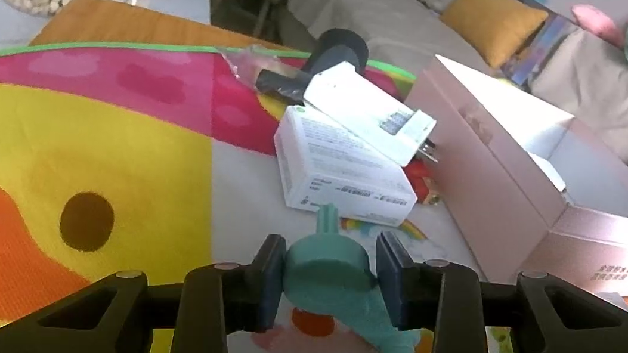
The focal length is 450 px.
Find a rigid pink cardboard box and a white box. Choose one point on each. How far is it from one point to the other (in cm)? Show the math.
Rigid pink cardboard box: pixel (537, 195), depth ≈ 22.3 cm
White box: pixel (325, 165), depth ≈ 22.8 cm
Offset in the image plane ≈ 11.7 cm
Depth offset = 22.8 − 22.3 = 0.5 cm
Total distance = √(offset in the image plane² + depth offset²) = √(11.7² + 0.5²) = 11.7 cm
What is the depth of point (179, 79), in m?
0.285
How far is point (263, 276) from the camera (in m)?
0.103
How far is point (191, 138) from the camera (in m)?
0.234
